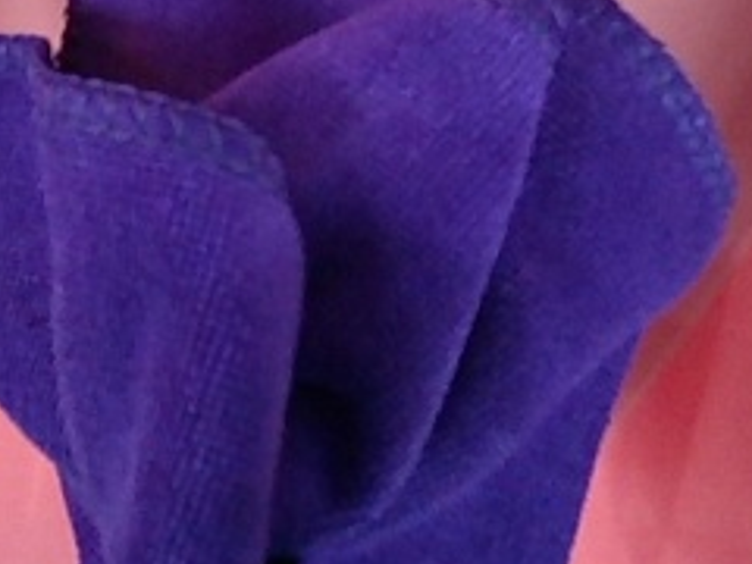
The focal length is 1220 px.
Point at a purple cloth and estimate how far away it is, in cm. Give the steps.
Position in the image: (371, 280)
Endpoints: (9, 415), (678, 72)
Size in pixels = √((678 − 9)² + (415 − 72)²) = 752 px
Actual size ≈ 9.9 cm
Depth = focal length × actual size / size in pixels = 1220 × 9.9 / 752 = 16.1 cm
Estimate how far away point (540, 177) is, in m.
0.165
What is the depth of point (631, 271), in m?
0.166
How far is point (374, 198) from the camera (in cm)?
14.7
